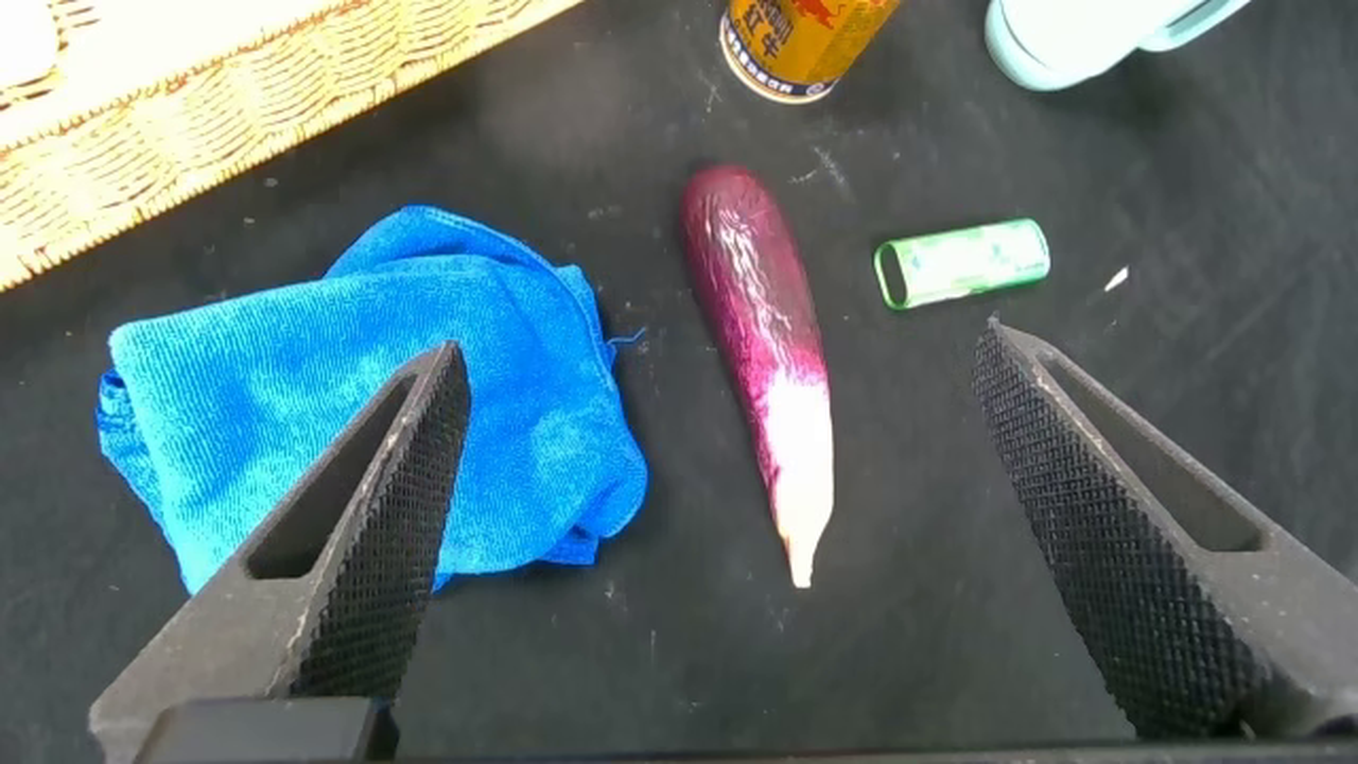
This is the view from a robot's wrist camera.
Query: Where would the blue cloth near <242, 378> land, top or bottom, once the image is given a quarter-turn clockwise?
Result: top
Query: A puck slides from the blue cloth near <242, 378> horizontally toward the left border of the image. Will it go over the image's central vertical line?
Result: no
